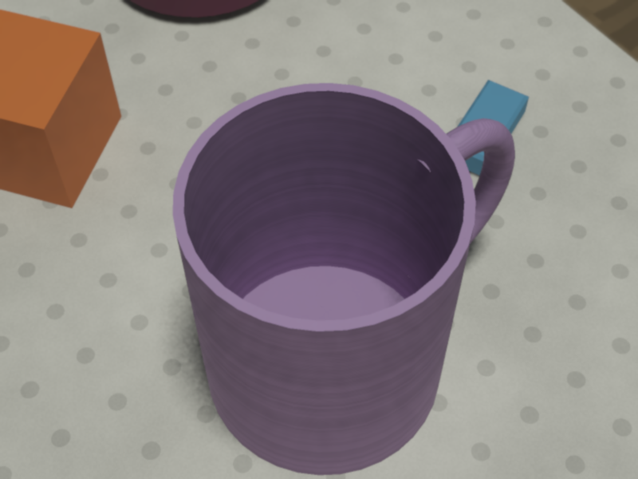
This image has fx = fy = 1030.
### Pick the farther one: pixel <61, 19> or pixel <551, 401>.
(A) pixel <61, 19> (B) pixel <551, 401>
A

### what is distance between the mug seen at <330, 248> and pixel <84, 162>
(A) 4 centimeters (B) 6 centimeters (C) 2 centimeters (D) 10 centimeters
D

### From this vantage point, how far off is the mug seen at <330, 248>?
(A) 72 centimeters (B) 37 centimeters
B

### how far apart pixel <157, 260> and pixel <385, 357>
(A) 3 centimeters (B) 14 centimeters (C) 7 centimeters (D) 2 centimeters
B

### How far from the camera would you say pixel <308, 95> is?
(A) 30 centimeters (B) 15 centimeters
A

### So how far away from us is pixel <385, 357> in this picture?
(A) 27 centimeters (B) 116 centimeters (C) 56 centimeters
A

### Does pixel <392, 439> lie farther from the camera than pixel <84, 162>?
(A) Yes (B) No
B

